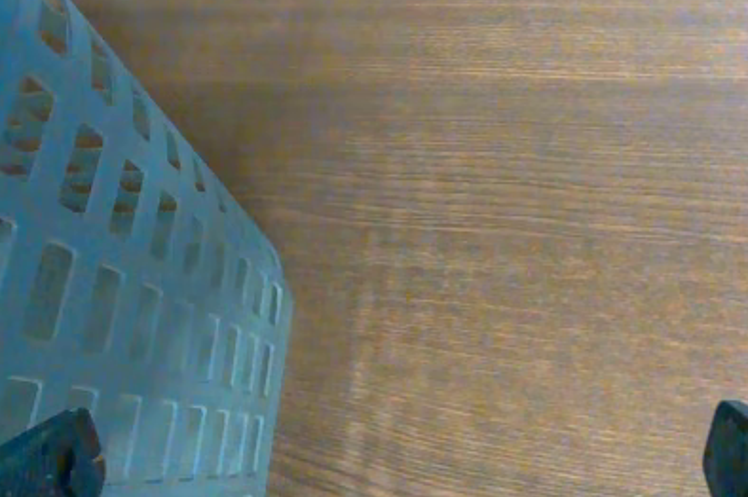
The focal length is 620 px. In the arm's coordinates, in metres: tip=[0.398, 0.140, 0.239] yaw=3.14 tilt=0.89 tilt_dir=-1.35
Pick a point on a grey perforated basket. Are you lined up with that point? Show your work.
Grey perforated basket: pixel (61, 279)
Where the gripper would land if lowered straight down: (531, 471)
Error right in the picture ≈ -0.104 m
Error up in the picture ≈ 0.044 m
Picture right, in the arm's axes = (cos(yaw), sin(yaw)) = (cos(3.14), sin(3.14)) = (-1.000, 0.002)
Picture up, in the arm's axes = (-sin(yaw), cos(yaw)) = (-0.002, -1.000)
Move = error right · picture right + error up · picture up = -0.104 · (-1.000, 0.002) + 0.044 · (-0.002, -1.000) = (0.104, -0.044) m
Goal = tip + move = (0.398, 0.140) + (0.104, -0.044) = (0.502, 0.096) m
Length of the move = √(0.104² + (-0.044)²) = 0.113 m
Lined up (within 0.02 m)? 0.113 ≥ 0.02, so no
